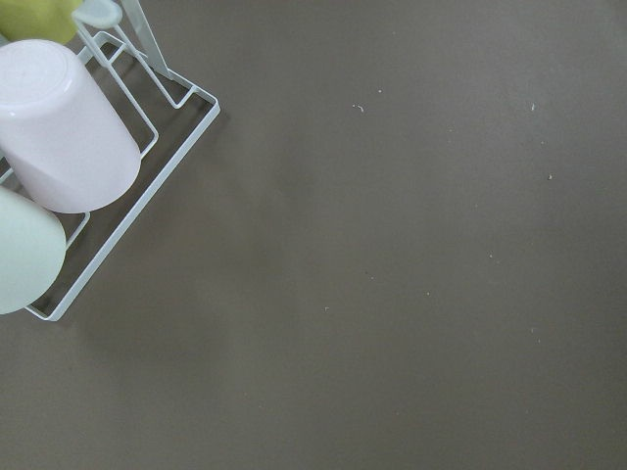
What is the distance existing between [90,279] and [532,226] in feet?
1.23

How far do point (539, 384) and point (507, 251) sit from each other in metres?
0.11

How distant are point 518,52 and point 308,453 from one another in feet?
1.36

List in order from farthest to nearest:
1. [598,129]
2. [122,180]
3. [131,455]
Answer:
[598,129] → [131,455] → [122,180]

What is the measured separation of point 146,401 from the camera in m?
0.35

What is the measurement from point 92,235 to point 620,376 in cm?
44.9

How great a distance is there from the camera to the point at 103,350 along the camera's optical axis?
1.160 feet

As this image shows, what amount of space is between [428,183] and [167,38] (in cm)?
27.8

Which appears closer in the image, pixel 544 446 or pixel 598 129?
pixel 544 446

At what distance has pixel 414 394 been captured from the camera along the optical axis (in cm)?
35.9

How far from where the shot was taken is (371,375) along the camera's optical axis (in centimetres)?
36.1

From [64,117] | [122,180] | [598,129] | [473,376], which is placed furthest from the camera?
[598,129]

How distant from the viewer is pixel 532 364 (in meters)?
0.37

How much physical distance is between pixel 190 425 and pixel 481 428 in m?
0.23

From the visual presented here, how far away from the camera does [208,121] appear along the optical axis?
403 mm

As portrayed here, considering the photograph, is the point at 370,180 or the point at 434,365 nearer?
the point at 434,365

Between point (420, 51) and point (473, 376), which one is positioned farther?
point (420, 51)

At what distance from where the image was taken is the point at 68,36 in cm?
33.5

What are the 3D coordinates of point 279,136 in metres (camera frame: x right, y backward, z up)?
(-0.031, -0.408, 0.091)

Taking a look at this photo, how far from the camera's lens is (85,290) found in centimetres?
36.4

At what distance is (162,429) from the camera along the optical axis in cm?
34.2

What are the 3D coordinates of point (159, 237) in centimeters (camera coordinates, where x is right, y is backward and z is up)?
(-12.9, -37.9, 0.0)

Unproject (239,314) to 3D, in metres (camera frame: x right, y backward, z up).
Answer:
(-0.060, -0.367, -0.062)
